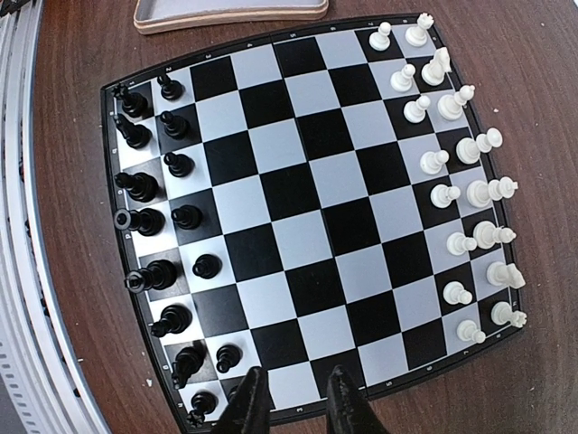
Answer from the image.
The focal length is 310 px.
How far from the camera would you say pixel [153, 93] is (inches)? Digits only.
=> 7.8
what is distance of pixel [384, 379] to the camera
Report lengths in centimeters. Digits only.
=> 18.6
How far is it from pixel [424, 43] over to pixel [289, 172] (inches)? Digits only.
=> 5.9
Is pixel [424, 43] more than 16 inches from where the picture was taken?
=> no
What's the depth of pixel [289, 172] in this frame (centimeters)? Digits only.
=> 19.4
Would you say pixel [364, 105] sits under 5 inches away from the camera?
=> no
